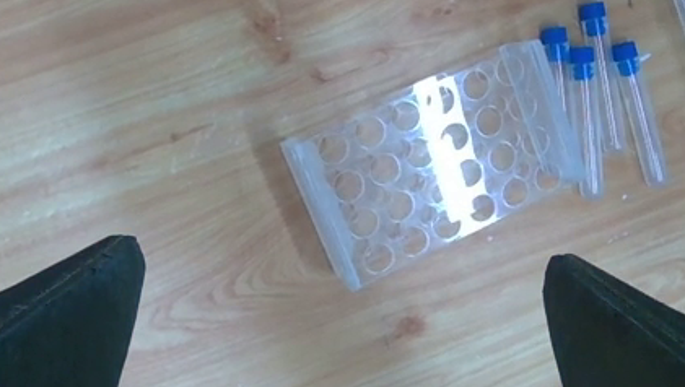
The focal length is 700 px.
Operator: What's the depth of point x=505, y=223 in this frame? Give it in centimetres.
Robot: approx. 38.4 cm
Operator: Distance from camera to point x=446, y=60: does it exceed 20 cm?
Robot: yes
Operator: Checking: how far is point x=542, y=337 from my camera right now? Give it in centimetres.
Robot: approx. 39.9 cm
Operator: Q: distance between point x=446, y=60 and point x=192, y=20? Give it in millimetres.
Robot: approx. 130 mm
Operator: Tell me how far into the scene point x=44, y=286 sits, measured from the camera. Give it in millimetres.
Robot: approx. 112 mm
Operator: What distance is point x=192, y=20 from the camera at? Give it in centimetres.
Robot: approx. 33.2 cm
